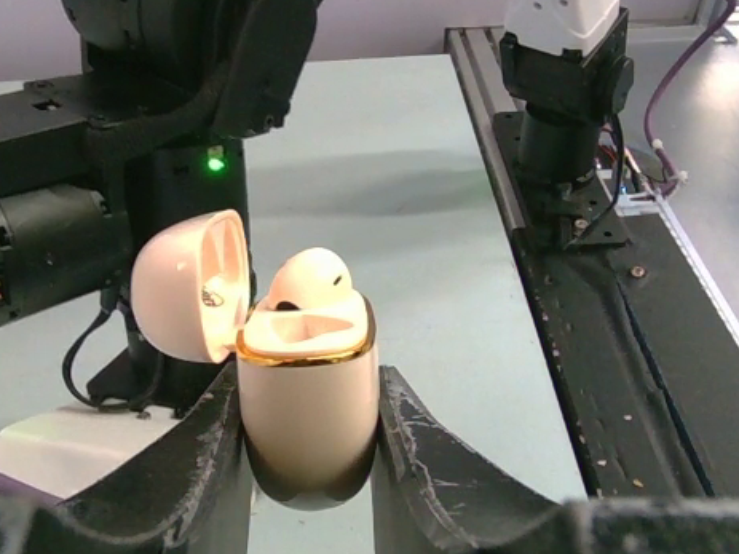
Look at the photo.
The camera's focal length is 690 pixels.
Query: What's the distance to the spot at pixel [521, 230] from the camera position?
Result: About 55.4 cm.
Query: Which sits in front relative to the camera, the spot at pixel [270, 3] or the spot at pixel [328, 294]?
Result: It looks like the spot at pixel [328, 294] is nearer.
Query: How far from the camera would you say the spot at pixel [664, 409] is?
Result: I'd say 42.4 cm.
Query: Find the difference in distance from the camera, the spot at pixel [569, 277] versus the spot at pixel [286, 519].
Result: By about 13.8 cm.
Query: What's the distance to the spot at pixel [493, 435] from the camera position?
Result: Looks like 41.5 cm.
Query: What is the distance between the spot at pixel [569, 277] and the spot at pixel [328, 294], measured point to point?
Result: About 43.3 cm apart.
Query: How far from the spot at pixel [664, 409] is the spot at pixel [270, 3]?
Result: It's about 33.7 cm.
